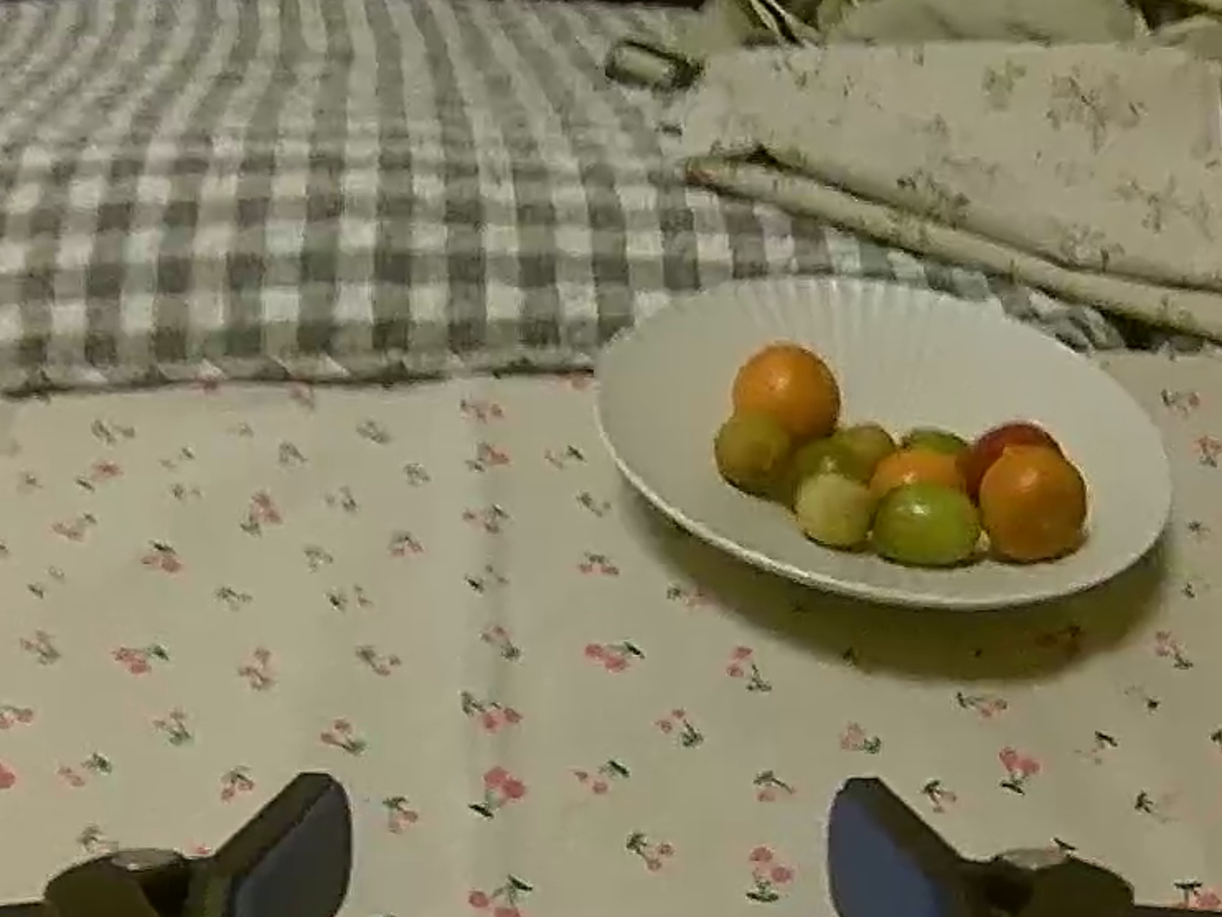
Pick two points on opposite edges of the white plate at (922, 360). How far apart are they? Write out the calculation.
Real span ≈ 21.3 cm
Opposite edges: (597, 370), (1168, 513)
Span in pixels = √((1168 - 597)² + (513 - 370)²) = 589 px
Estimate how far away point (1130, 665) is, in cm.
38.5
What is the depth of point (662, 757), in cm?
35.0
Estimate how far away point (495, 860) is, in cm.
31.6
